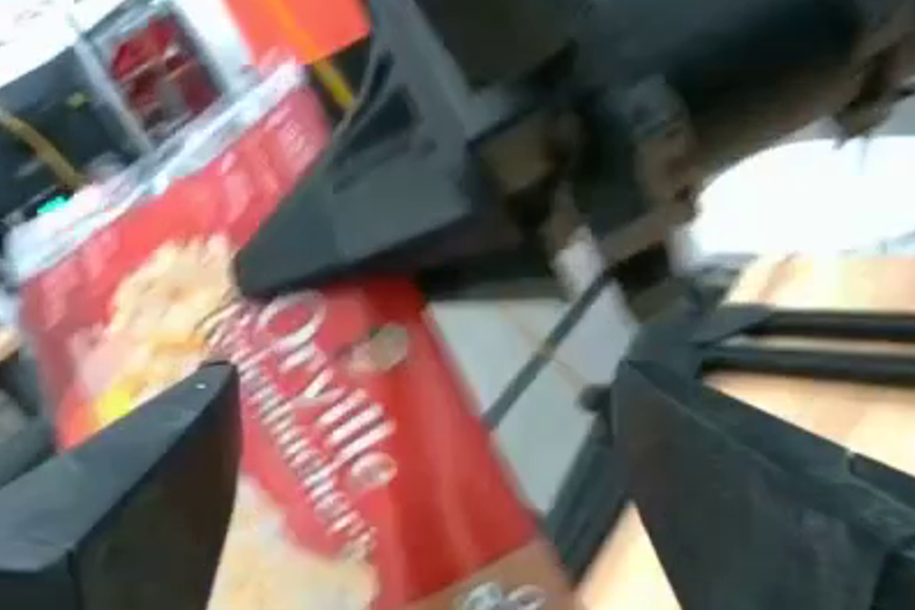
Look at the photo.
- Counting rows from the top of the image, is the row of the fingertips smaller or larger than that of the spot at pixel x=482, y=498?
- Smaller.
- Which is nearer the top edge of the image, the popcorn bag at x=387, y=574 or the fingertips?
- The fingertips.
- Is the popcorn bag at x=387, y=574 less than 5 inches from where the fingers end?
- Yes.
